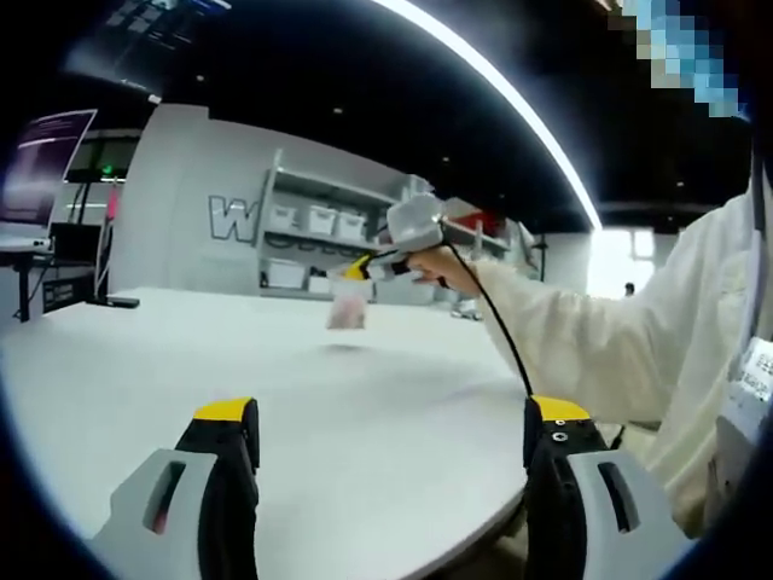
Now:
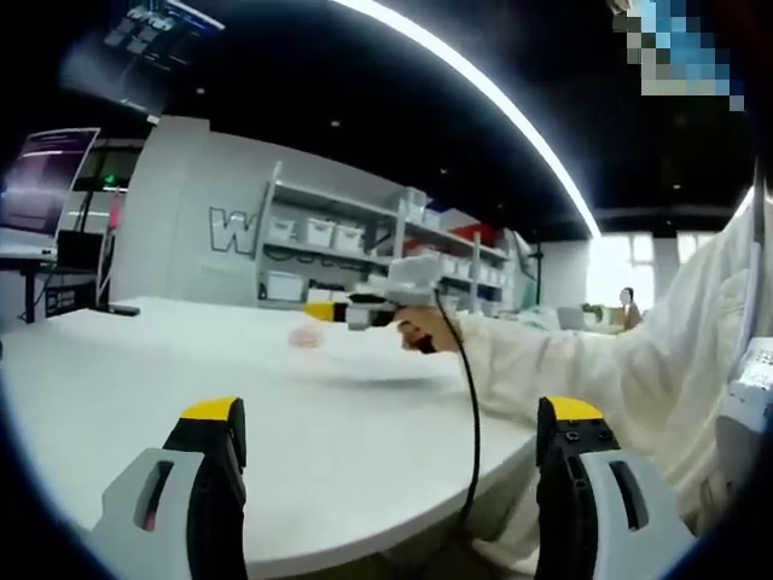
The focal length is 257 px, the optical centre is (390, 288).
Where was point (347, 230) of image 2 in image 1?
[349, 217]
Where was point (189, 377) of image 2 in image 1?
[193, 374]
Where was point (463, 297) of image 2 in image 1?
hidden
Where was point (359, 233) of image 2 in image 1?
[361, 221]
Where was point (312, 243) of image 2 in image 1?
[313, 231]
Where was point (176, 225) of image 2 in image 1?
[176, 214]
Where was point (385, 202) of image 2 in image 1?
[388, 190]
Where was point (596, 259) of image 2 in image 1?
[597, 252]
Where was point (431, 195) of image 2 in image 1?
[433, 183]
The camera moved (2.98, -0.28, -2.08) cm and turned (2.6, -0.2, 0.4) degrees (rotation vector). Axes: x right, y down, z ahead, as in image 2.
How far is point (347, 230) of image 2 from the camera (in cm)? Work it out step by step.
Same point in image 1: (349, 217)
Lens distortion: small
Corrected for the turn = (349, 217) rotated by (-2.6, 0.2, -0.4) degrees = (350, 230)
Disparity in x = 350 − 347 = 3 px, too small to triangulate
Estimated depth ≈ 257.7 cm
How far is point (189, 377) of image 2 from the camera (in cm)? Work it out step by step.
Same point in image 1: (193, 374)
Lens distortion: too large to triangulate
Estimated depth ≈ 22.9 cm
